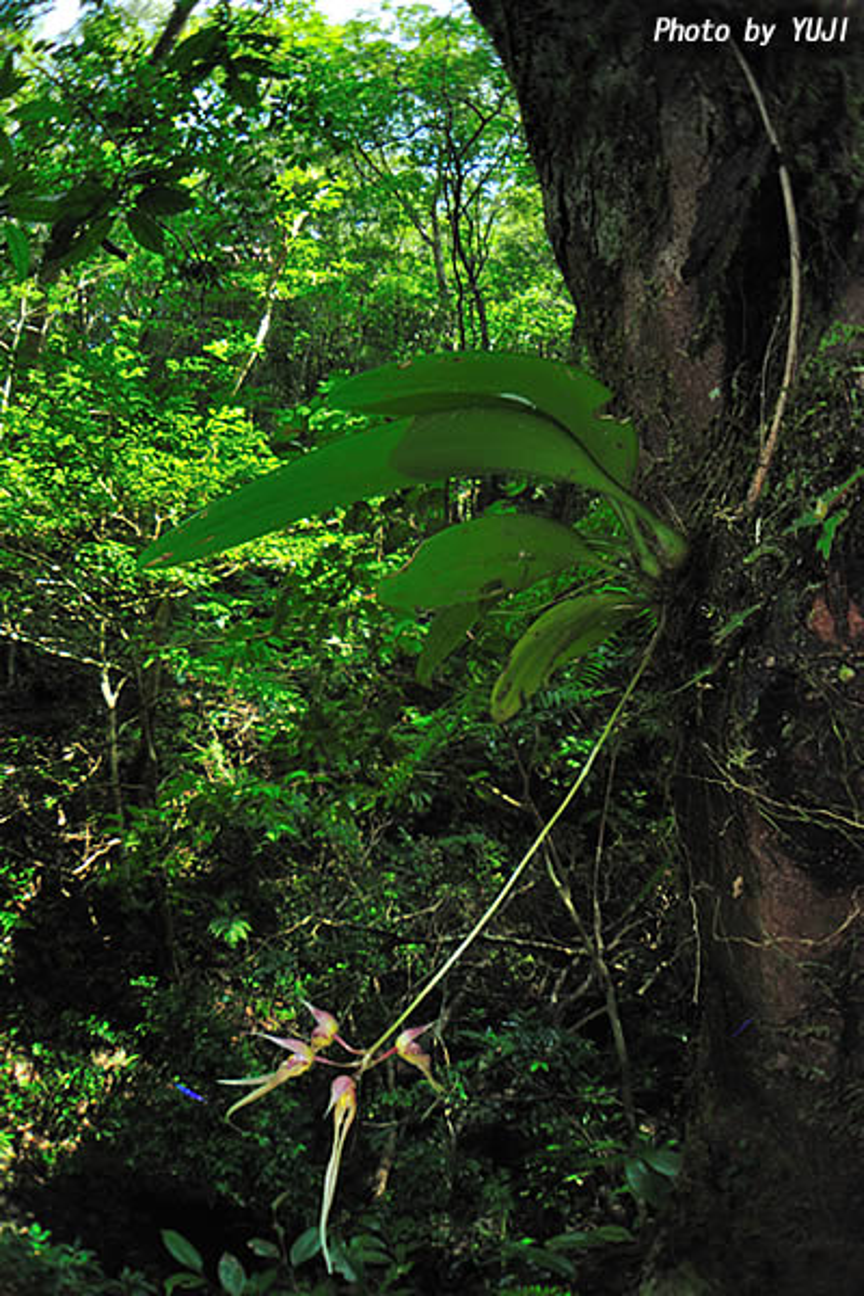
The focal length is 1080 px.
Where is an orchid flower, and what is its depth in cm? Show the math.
Position in the image: (338, 1145)
Opposite edges: (327, 1271), (346, 1076)
Size in the image = √((346 − 327)² + (1271 − 1076)²) = 196 px
Actual size ≈ 4.6 cm
Distance = focal length × actual size / size in the image = 1080 × 4.6 / 196 = 25.3 cm
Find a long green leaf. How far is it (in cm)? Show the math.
Position in the image: (495, 389)
Opposite edges: (333, 387), (631, 426)
Size in the image = √((631 − 333)² + (426 − 387)²) = 301 px
Actual size ≈ 8.1 cm
Distance = focal length × actual size / size in the image = 1080 × 8.1 / 301 = 29.1 cm
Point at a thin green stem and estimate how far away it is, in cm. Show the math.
Position in the image: (525, 858)
Opposite edges: (366, 1070), (659, 621)
Size in the image = √((659 − 366)² + (1070 − 621)²) = 536 px
Actual size ≈ 14.5 cm
Distance = focal length × actual size / size in the image = 1080 × 14.5 / 536 = 29.2 cm
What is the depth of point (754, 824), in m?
0.283
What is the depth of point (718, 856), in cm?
29.9
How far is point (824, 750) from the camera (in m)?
0.271
